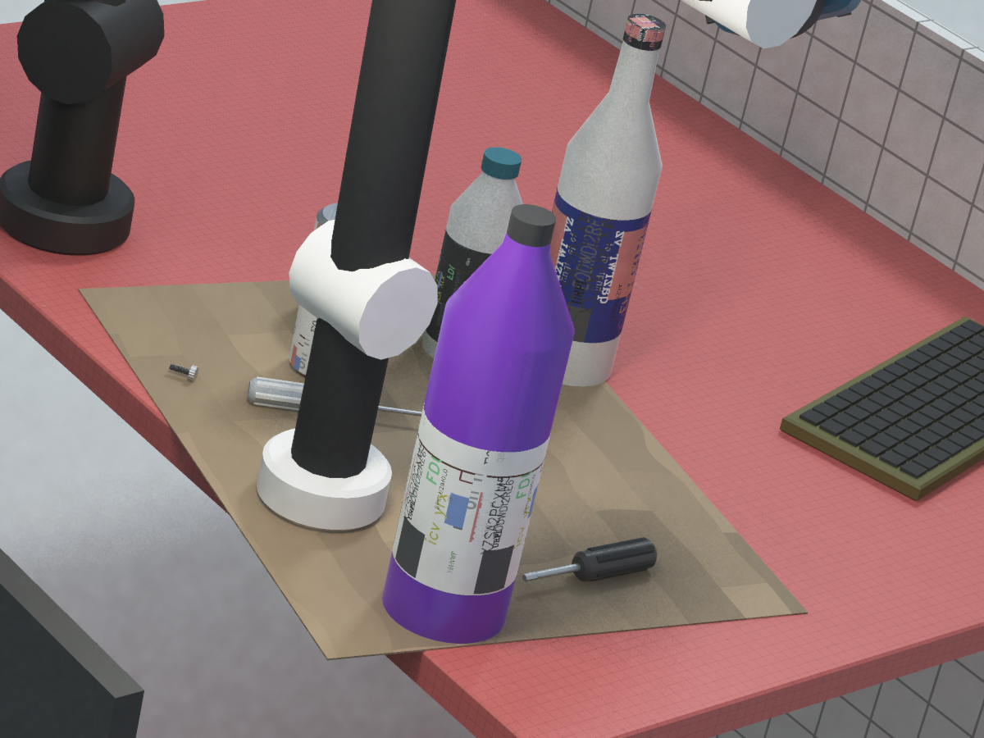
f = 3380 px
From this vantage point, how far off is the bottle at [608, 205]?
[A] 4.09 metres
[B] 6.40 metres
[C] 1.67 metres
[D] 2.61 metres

[D] 2.61 metres

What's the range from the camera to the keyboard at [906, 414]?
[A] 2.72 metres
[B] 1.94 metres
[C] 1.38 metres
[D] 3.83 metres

[A] 2.72 metres

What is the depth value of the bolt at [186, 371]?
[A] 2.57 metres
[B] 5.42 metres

[A] 2.57 metres

